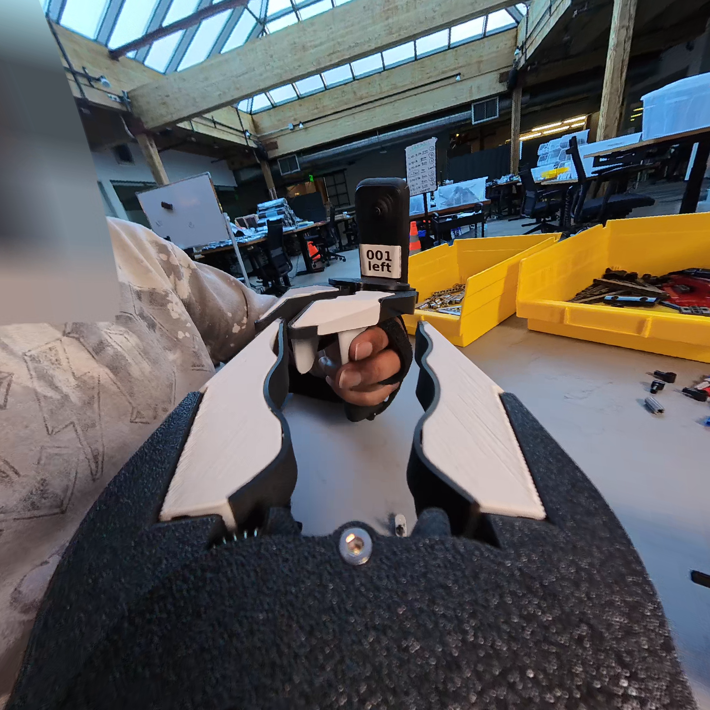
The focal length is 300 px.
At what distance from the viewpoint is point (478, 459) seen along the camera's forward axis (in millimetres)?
72

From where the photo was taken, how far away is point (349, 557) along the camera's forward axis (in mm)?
52

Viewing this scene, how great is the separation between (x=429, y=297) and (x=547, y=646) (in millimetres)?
636

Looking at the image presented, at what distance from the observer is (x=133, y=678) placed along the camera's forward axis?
0.038 meters

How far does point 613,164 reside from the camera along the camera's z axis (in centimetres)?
285.9

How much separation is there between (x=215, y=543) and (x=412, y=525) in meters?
0.189

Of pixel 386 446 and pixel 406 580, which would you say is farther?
pixel 386 446

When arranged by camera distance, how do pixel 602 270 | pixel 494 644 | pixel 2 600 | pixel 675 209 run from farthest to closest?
pixel 675 209
pixel 602 270
pixel 2 600
pixel 494 644

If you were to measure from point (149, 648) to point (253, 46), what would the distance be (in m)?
6.180

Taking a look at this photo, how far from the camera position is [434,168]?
2.075 m

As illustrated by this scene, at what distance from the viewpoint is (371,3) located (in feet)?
12.645

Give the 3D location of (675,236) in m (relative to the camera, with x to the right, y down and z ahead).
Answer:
(0.497, -0.183, 0.462)

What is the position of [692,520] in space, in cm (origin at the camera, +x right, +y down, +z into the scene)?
(20.4, 10.0, 18.0)

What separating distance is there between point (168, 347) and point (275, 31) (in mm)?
5918

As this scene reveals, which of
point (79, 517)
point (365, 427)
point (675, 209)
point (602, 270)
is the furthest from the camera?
point (675, 209)

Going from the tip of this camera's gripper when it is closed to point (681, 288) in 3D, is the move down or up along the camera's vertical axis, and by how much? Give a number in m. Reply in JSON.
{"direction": "up", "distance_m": 0.083}

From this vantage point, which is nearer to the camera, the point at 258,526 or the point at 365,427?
the point at 258,526

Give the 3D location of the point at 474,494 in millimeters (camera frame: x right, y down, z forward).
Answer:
(26, 30, 64)

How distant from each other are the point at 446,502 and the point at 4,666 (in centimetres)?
24.8

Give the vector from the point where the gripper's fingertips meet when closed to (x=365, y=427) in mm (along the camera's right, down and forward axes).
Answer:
(11, 91, 163)

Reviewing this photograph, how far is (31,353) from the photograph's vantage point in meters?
0.185

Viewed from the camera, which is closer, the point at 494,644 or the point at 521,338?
the point at 494,644

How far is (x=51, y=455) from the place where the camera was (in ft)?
0.583

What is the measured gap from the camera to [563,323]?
1.255 feet

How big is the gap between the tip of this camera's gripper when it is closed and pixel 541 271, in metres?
0.397

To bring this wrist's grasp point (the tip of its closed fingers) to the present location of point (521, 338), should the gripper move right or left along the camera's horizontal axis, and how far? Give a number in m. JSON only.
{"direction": "right", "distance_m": 0.233}

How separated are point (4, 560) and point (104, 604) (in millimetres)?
192
